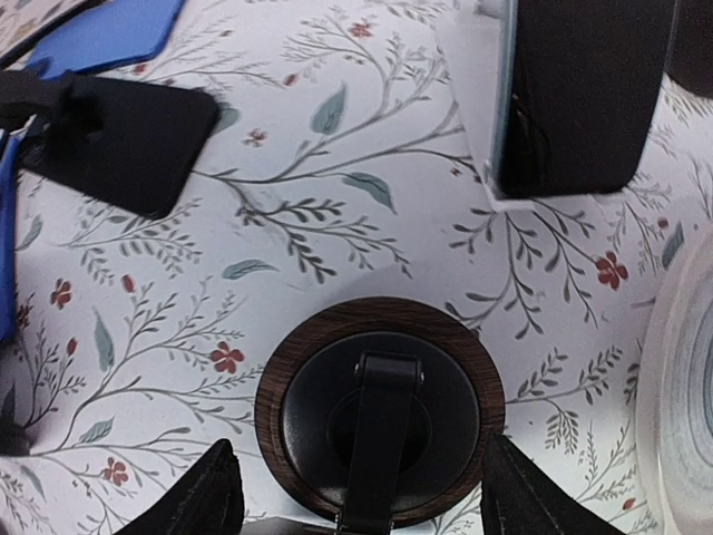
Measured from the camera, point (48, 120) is seventeen centimetres away.
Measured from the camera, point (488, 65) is seventeen centimetres away.
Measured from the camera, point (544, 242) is sixteen centimetres away.
